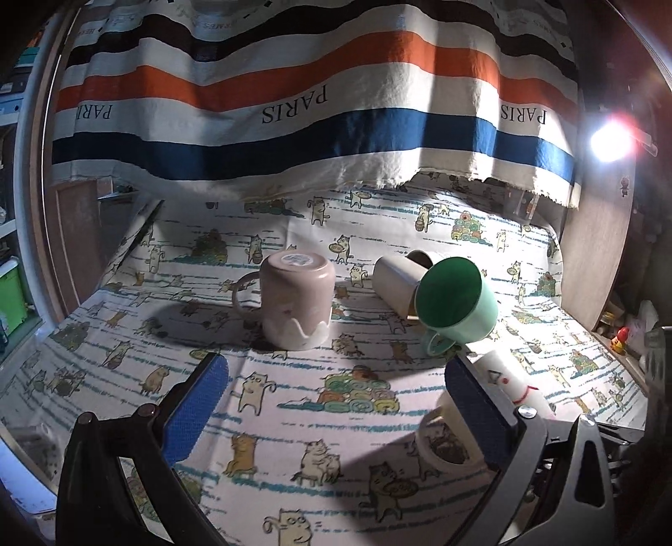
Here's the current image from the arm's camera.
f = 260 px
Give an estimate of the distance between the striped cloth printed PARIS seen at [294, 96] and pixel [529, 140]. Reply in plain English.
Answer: From the striped cloth printed PARIS seen at [294, 96] to pixel [529, 140] it is 0.46 metres.
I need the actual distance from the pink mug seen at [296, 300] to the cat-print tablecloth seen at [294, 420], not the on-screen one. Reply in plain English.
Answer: The cat-print tablecloth seen at [294, 420] lies at a distance from the pink mug seen at [296, 300] of about 0.11 metres.
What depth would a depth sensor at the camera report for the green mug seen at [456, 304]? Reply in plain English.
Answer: The distance between the lens and the green mug seen at [456, 304] is 0.30 metres.
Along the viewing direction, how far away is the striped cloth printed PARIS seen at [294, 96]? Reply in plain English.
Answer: Along the camera's viewing axis, the striped cloth printed PARIS seen at [294, 96] is 0.34 metres out.
